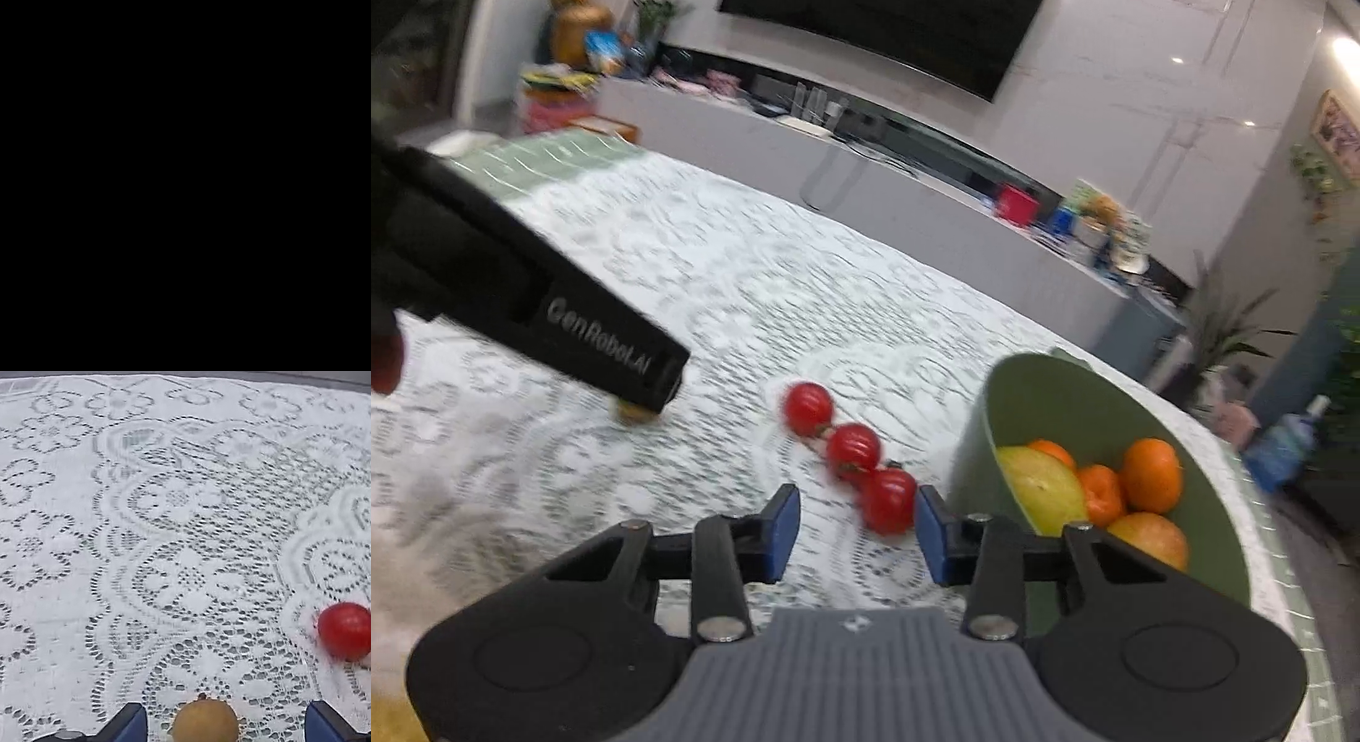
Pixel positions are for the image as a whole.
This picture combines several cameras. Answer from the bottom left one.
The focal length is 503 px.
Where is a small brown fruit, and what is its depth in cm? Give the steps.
Position in the image: (206, 732)
Endpoints: (171, 725), (238, 740)
Apparent size = √((238 - 171)² + (740 - 725)²) = 69 px
Real size ≈ 2.7 cm
Depth = focal length · real size / apparent size = 503 · 2.7 / 69 = 19.7 cm
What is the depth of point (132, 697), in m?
0.216
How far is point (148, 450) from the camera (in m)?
0.362
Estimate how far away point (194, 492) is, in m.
0.332
